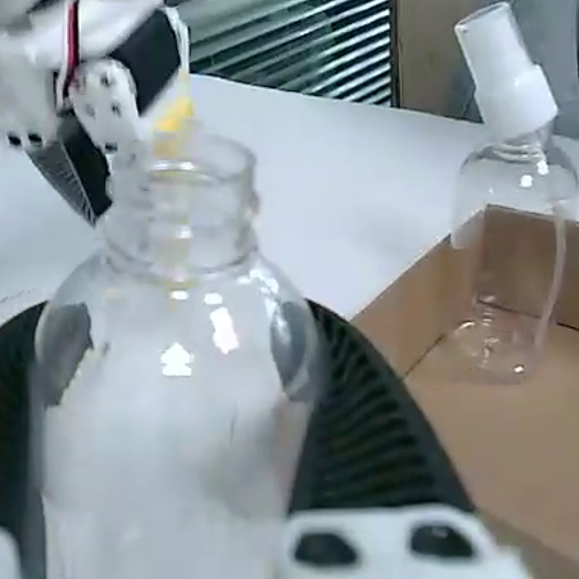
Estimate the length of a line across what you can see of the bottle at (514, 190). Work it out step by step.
True span ≈ 13.8 cm
Edges: (511, 381), (518, 30)
Span in pixels = √((518 − 511)² + (381 − 30)²) = 351 px
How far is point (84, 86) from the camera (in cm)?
22.2
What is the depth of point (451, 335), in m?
0.31
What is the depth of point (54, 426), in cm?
10.5
